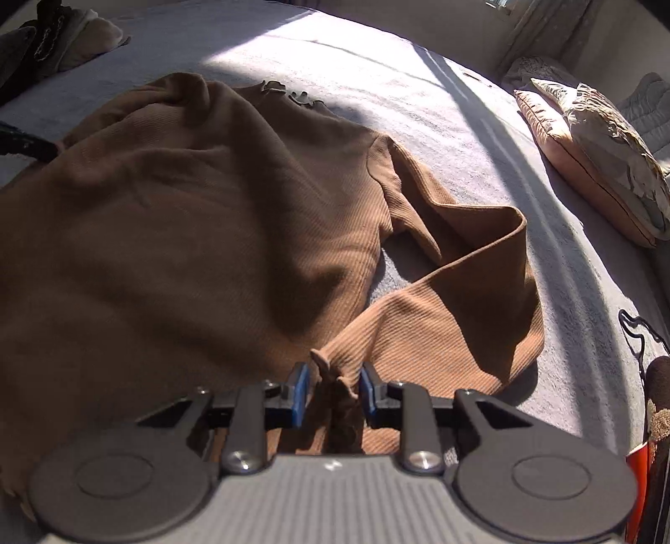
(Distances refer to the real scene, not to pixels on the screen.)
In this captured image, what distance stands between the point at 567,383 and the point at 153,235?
1.160ft

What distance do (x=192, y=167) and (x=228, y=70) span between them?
30.9 centimetres

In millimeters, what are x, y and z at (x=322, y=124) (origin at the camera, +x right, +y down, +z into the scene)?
(-13, -182, 300)

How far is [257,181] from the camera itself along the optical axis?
22.6cm

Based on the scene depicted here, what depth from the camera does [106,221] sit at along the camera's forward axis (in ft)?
0.578

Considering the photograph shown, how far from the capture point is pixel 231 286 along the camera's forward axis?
7.14 inches

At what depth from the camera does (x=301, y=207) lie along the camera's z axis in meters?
0.216

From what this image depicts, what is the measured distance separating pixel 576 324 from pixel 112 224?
438 mm

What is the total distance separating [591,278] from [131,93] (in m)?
0.625

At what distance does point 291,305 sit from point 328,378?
59 millimetres

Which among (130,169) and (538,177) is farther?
(538,177)

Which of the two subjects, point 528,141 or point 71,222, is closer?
point 71,222

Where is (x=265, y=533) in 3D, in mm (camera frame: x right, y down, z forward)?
(-11, 37, 37)

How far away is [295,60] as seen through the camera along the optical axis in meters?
0.474

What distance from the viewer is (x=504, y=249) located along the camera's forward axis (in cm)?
18.0

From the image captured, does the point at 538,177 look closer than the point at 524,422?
No

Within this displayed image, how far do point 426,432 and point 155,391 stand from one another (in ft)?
0.436

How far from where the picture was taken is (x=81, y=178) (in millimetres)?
174

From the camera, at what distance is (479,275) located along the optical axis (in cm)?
19.1

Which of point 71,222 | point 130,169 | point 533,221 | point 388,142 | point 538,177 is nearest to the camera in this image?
point 71,222

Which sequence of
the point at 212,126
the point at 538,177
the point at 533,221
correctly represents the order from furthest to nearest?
the point at 538,177
the point at 533,221
the point at 212,126

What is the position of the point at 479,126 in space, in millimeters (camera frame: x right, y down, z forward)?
(290, -336, 513)

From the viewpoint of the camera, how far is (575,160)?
0.458 metres
